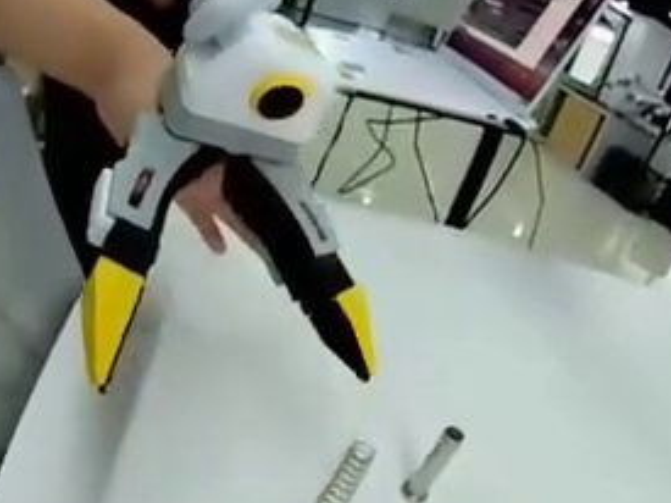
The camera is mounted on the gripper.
The spot at (x=584, y=343) and the spot at (x=54, y=367): which of them is farther from the lens?
Answer: the spot at (x=584, y=343)
Give me the range from the camera to the spot at (x=403, y=1). In mm, please.
Answer: approx. 4800 mm
What's the camera's distance to the spot at (x=638, y=352), in mm?
Answer: approx. 516 mm
is the spot at (x=564, y=164) nearer to camera compared to the spot at (x=601, y=416)
Answer: no
Guess how far the spot at (x=235, y=318) is from the lens. In mm, please.
Answer: approx. 373 mm
I'm wondering how far the spot at (x=584, y=343) is from the spot at (x=54, y=367). In mm, please.
Answer: approx. 487 mm
